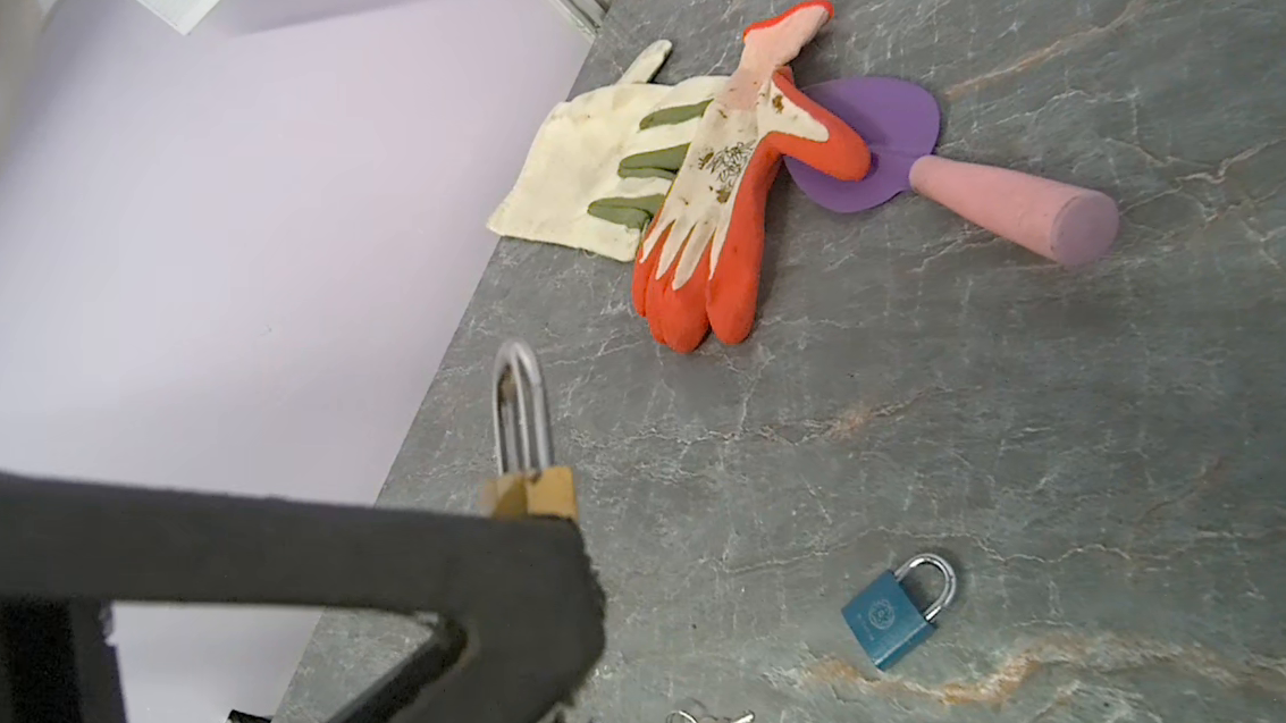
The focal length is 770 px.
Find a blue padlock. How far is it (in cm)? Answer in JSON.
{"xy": [891, 623], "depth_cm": 27.8}
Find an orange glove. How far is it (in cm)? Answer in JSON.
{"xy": [763, 126], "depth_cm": 43.0}
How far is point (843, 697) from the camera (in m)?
0.29
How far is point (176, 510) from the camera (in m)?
0.07
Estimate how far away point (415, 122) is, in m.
0.71
